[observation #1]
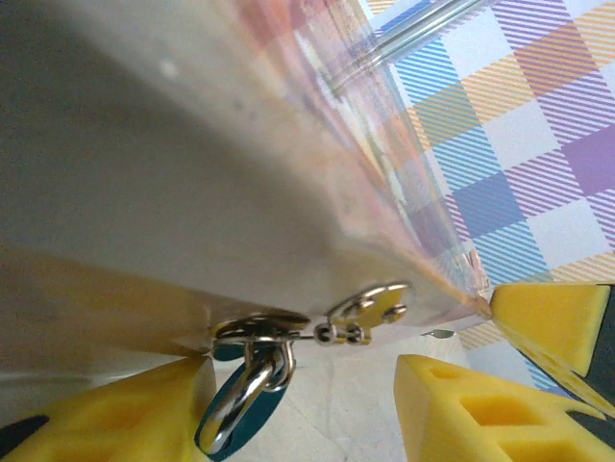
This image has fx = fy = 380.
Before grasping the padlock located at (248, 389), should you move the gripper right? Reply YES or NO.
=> NO
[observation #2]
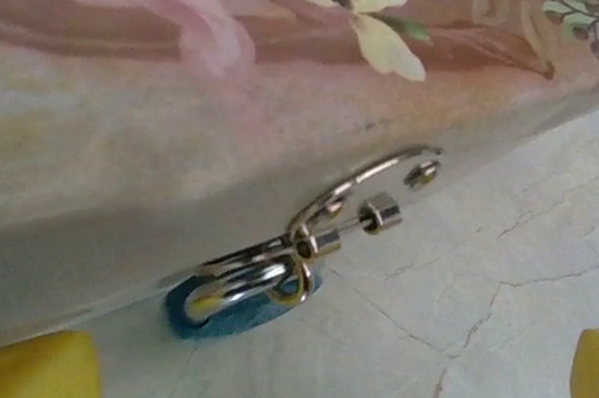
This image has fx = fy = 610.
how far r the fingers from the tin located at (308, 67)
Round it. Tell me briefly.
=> 5 centimetres away.
